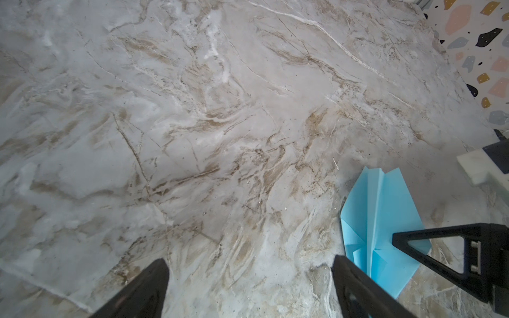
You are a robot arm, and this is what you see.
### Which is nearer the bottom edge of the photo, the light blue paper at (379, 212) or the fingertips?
The fingertips.

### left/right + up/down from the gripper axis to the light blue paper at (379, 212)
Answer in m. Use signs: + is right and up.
[0.177, -0.072]

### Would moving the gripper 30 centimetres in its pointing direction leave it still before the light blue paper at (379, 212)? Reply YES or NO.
NO.

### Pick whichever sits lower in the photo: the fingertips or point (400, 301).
Point (400, 301).

